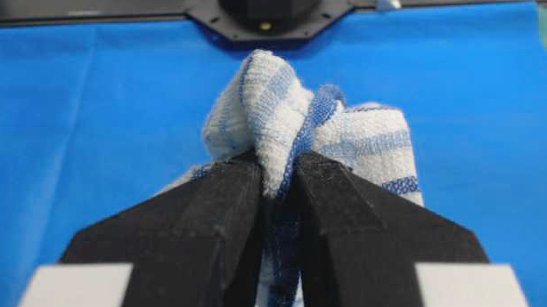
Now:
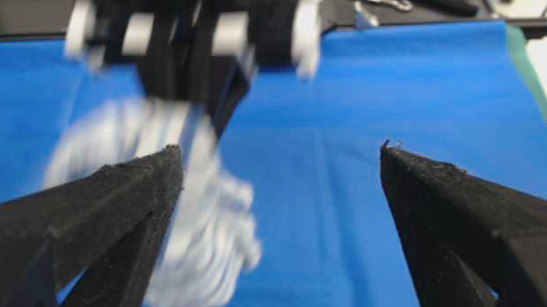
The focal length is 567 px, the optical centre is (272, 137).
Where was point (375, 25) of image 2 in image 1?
[397, 6]
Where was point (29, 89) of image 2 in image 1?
[36, 78]
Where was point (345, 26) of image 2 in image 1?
[365, 8]
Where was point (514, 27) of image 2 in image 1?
[545, 8]
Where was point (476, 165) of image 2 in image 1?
[504, 161]
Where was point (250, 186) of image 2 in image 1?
hidden
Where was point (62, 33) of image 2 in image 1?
[71, 17]
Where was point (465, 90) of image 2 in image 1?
[493, 78]
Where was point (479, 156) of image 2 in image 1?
[508, 151]
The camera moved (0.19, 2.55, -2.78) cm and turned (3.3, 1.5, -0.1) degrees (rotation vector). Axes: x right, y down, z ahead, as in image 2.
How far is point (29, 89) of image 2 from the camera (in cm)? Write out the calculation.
Match in image 1: (36, 78)
Lens distortion: small
With the camera's turn undone = (36, 78) rotated by (-3.3, -1.5, 0.1) degrees = (20, 110)
Parallax in y = 110 − 89 = 21 px
Pixels from centre = 110 − 137 = -27 px
Depth = (focal length × move down − pixels from centre × move ahead) ÷ parallax = (567 × 2.55 − (-27) × (-2.78)) ÷ 21 = (1445.85 − 75.06) ÷ 21 = 1370.79 ÷ 21 = 65.3 cm
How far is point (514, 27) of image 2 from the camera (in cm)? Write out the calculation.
Match in image 1: (545, 8)
Lens distortion: small
With the camera's turn undone = (545, 8) rotated by (-3.3, -1.5, 0.1) degrees = (524, 44)
Parallax in y = 44 − 27 = 17 px
Pixels from centre = 44 − 137 = -93 px
Depth = (focal length × move down − pixels from centre × move ahead) ÷ parallax = (567 × 2.55 − (-93) × (-2.78)) ÷ 17 = (1445.85 − 258.54) ÷ 17 = 1187.31 ÷ 17 = 69.8 cm
